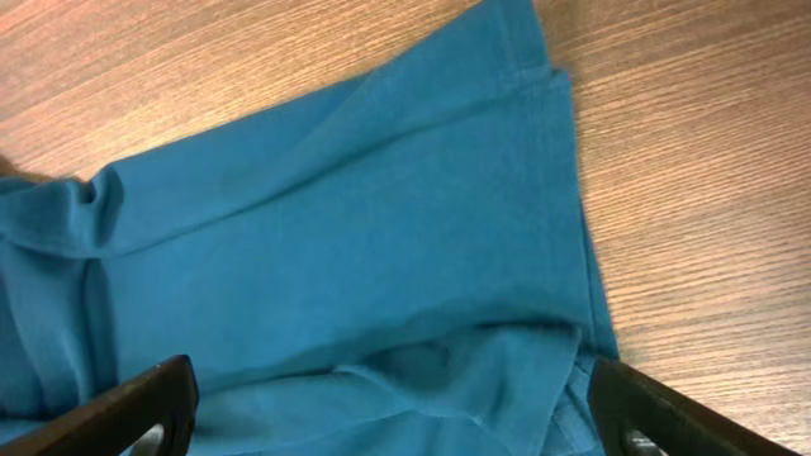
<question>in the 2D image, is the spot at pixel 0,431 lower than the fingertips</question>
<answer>Yes</answer>
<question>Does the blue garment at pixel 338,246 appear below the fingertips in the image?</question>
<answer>No</answer>
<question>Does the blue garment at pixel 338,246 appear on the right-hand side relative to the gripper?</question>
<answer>No</answer>
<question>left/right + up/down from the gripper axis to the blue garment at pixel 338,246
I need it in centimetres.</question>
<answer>left: 4.2, down: 5.2</answer>
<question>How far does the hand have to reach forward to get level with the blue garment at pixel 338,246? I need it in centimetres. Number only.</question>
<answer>16.6</answer>
